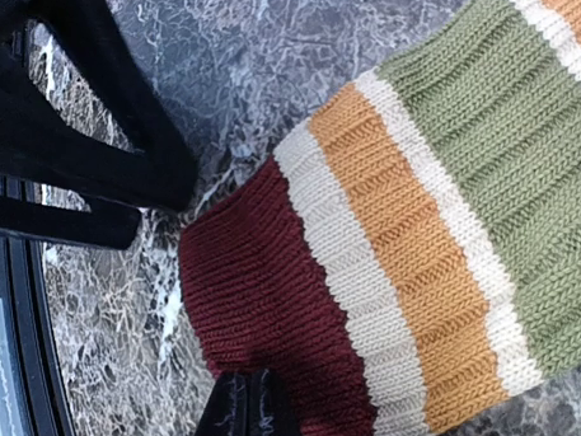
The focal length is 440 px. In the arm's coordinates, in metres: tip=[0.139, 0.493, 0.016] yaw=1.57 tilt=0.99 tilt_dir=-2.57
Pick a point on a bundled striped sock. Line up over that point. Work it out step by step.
Bundled striped sock: pixel (453, 233)
Going straight down, the gripper lands at: (251, 390)
Offset right in the picture ~ 0.050 m
Offset up in the picture ~ 0.031 m
Picture right, in the arm's axes = (cos(yaw), sin(yaw)) = (cos(1.57), sin(1.57)) = (0.001, 1.000)
Picture up, in the arm's axes = (-sin(yaw), cos(yaw)) = (-1.000, 0.001)
Move = offset right * picture right + offset up * picture up = 0.050 * (0.001, 1.000) + 0.031 * (-1.000, 0.001) = (-0.031, 0.050) m
Goal = tip + move = (0.139, 0.493) + (-0.031, 0.050) = (0.108, 0.543) m
Distance to move = sqrt((-0.031)**2 + 0.050**2) = 0.059 m
Lined up already (within 0.02 m)? 0.059 >= 0.02, so no
